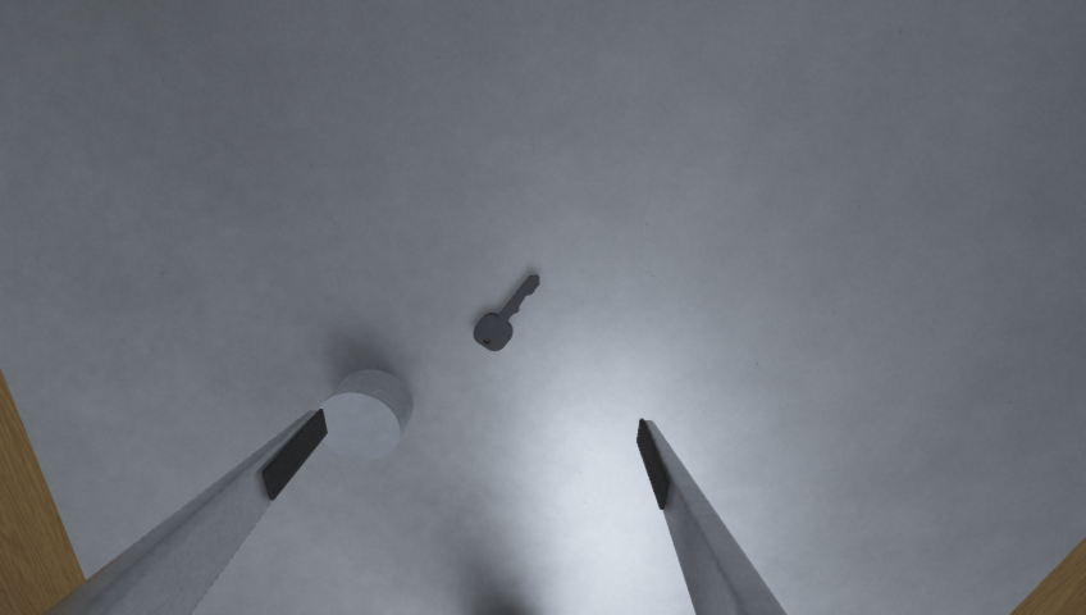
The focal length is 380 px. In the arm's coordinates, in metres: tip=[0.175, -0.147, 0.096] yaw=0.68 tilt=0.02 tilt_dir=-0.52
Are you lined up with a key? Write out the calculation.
Key: at (500, 322)
Spot straight below the gripper: (506, 313)
Gap right in the picture ≈ -0.003 m
Gap up in the picture ≈ -0.005 m
Picture right, in the arm's axes = (cos(yaw), sin(yaw)) = (cos(0.68), sin(0.68)) = (0.778, 0.629)
Picture up, in the arm's axes = (-sin(yaw), cos(yaw)) = (-0.629, 0.778)
Move = gap right · picture right + gap up · picture up = -0.003 · (0.778, 0.629) + (-0.005) · (-0.629, 0.778) = (0.001, -0.006) m
New position = tip + move = (0.175, -0.147) + (0.001, -0.006) = (0.176, -0.153) m
Length of the move = √(0.001² + (-0.006)²) = 0.006 m
Lined up (within 0.02 m)? 0.006 < 0.02, so yes
